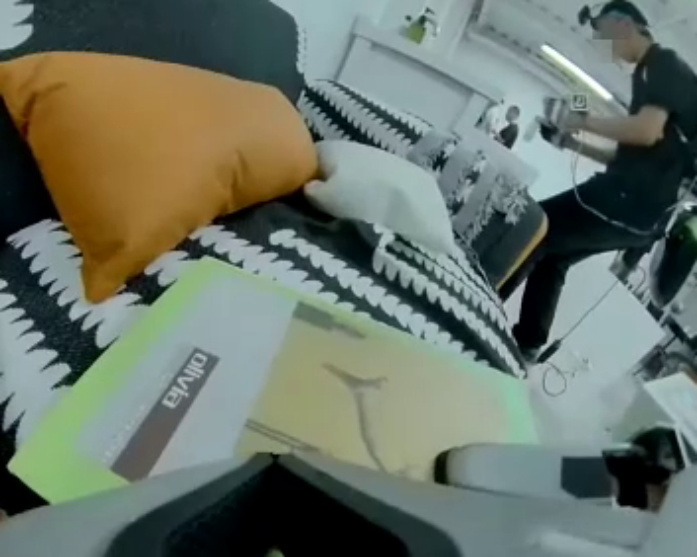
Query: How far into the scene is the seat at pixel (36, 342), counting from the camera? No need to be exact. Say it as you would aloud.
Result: eleven centimetres
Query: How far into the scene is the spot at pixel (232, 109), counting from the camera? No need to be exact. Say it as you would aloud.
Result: twenty-five centimetres
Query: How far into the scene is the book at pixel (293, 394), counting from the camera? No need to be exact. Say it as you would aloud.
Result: thirteen centimetres
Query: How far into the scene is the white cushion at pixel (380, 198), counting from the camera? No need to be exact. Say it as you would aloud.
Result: forty-one centimetres
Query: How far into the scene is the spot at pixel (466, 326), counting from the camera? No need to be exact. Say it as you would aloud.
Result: thirty-three centimetres
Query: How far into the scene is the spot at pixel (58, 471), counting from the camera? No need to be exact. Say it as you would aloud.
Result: six centimetres
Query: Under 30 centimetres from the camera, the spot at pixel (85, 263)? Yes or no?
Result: yes
